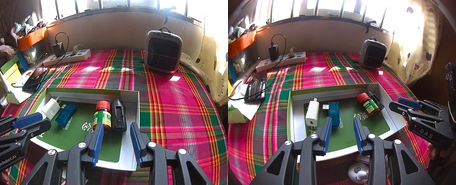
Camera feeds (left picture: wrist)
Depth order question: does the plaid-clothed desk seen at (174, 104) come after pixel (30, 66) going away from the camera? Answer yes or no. no
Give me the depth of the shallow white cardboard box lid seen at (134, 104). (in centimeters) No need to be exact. Looks like 22 centimetres.
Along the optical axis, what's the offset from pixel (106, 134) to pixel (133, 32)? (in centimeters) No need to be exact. It's 26 centimetres farther away.
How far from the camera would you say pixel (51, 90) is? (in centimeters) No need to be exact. It's about 25 centimetres away.
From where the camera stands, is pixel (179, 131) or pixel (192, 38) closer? Pixel (179, 131).
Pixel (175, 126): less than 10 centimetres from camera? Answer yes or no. no
